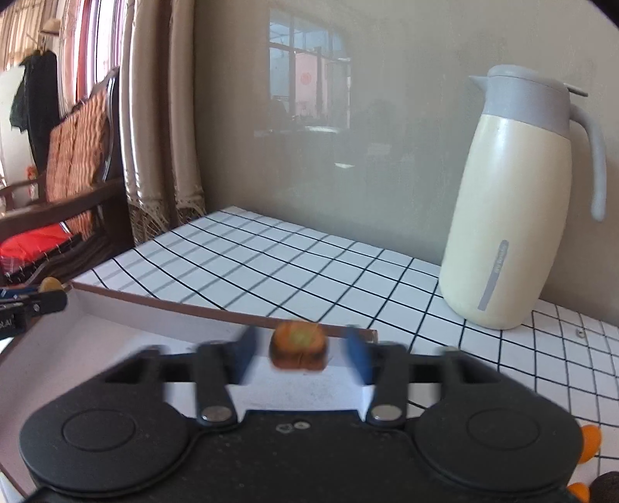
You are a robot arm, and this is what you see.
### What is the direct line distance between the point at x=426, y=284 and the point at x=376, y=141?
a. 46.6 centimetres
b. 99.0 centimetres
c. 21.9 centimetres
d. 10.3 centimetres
c.

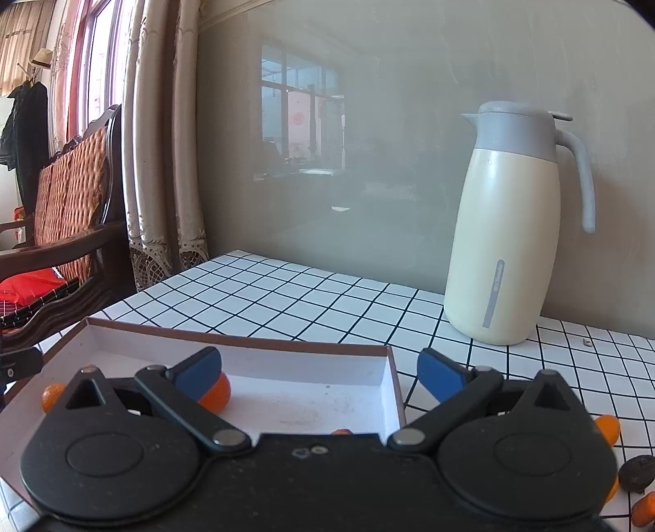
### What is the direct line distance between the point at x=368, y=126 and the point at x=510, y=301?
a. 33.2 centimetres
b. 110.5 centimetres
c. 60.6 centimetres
a.

